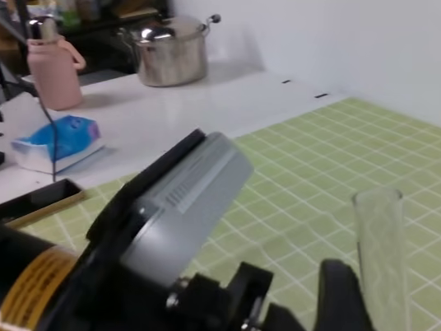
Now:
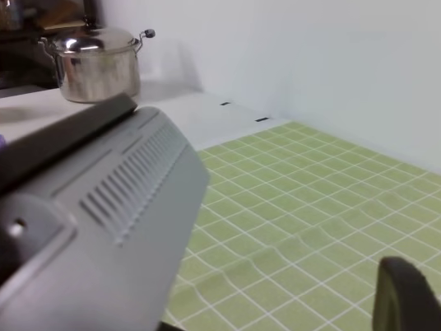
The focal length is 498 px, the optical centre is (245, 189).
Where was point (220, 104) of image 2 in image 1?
[282, 82]
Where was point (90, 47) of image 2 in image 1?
[163, 35]
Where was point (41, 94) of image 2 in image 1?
[122, 80]
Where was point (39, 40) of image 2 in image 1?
[118, 31]
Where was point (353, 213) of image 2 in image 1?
[402, 182]
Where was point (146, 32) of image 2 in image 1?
[213, 17]
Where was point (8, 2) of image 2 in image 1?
out of view
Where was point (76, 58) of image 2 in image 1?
[152, 47]
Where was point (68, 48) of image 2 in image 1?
[144, 38]
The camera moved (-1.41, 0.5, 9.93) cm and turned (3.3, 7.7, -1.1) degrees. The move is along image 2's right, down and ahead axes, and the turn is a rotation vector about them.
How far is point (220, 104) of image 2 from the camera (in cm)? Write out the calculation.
Same point in image 1: (282, 82)
Lens distortion: small
With the camera's turn undone = (282, 82) rotated by (-3.3, -7.7, 1.1) degrees = (217, 112)
Shift in y = 112 - 104 = 8 px, too small to triangulate
Depth ~ 119.5 cm
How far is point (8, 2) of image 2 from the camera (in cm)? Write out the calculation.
Same point in image 1: out of view, so can't triangulate
Depth ~ 159.1 cm
